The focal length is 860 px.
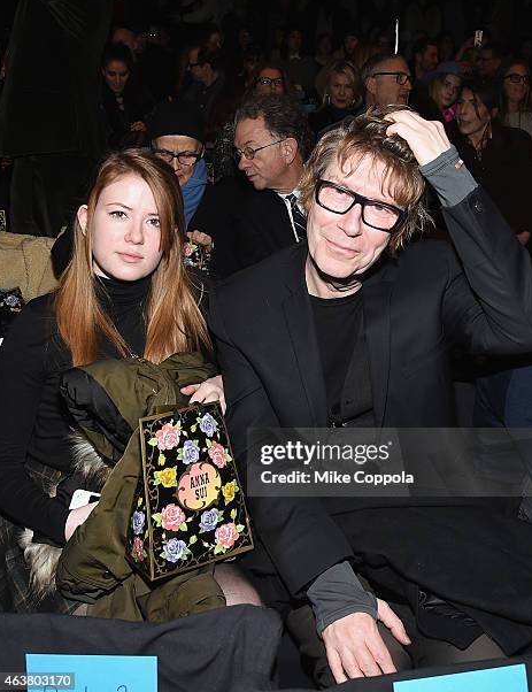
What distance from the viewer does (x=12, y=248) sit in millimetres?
3009

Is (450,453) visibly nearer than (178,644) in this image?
No

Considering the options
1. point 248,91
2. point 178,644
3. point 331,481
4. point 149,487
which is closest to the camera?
point 178,644

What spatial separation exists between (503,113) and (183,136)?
10.6 ft

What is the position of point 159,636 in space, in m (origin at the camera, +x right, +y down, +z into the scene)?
(-0.15, 0.41, 1.21)

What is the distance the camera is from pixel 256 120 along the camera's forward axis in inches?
137

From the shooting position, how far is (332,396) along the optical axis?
191 centimetres

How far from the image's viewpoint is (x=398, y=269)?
6.26 ft

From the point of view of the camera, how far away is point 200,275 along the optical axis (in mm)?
2382

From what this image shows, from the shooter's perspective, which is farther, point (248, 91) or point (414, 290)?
point (248, 91)

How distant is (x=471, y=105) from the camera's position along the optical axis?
15.1 ft

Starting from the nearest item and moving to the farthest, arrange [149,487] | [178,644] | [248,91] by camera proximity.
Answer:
[178,644], [149,487], [248,91]

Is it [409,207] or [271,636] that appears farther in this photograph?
[409,207]

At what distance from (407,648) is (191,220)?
2.30 meters

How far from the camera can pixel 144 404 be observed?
5.57ft

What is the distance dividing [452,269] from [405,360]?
0.22 metres

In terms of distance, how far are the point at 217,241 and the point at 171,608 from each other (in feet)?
6.89

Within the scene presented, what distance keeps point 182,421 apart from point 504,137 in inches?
141

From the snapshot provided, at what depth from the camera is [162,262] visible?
2.16 m

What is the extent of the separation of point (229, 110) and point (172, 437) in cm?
466

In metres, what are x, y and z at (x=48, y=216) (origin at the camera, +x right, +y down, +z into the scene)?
(-1.00, -0.60, 3.98)

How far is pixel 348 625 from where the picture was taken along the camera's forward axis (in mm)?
1542

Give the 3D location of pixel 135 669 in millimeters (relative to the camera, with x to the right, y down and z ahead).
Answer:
(-178, 440, 1173)
